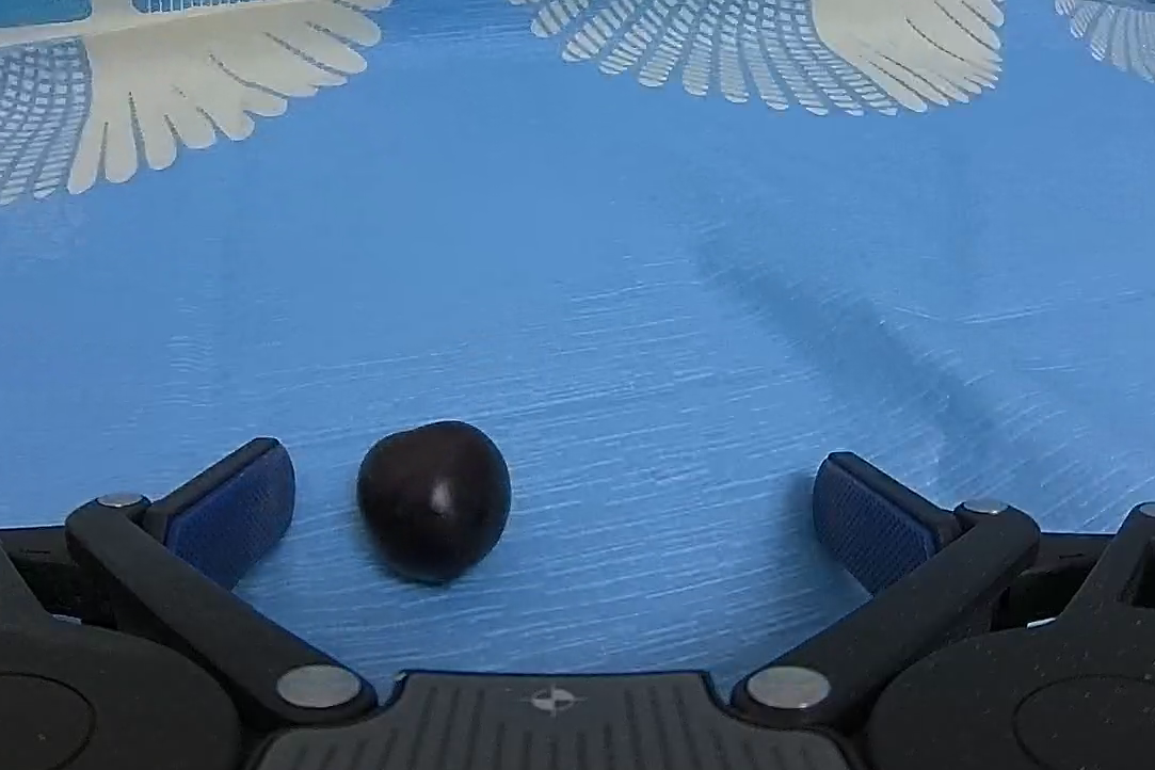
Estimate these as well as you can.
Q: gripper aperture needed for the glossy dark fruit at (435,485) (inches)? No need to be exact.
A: The glossy dark fruit at (435,485): about 1 in.
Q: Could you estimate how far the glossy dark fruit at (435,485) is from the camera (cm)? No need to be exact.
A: 12 cm, roughly.
